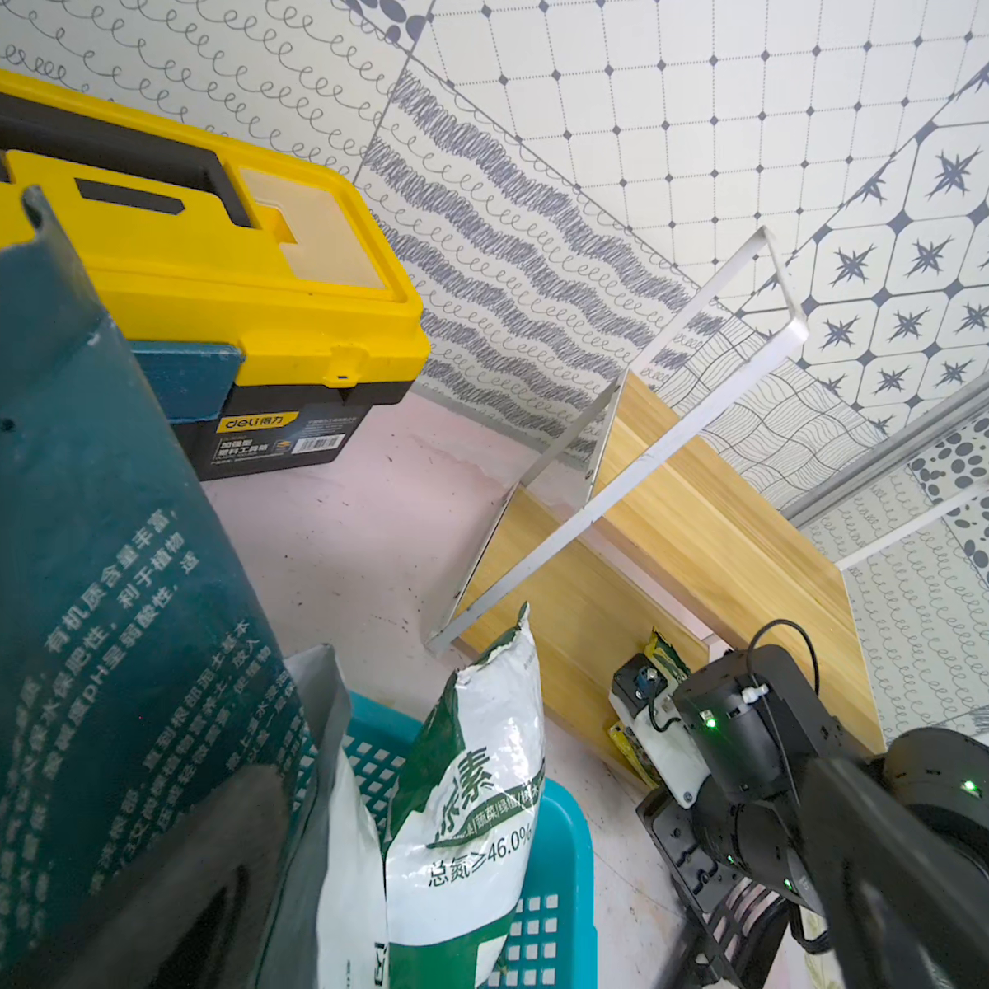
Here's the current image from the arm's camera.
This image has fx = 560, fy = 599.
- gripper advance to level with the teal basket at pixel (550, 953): 4 inches
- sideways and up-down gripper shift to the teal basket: 0 inches right / 10 inches down
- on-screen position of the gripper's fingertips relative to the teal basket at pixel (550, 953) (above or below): above
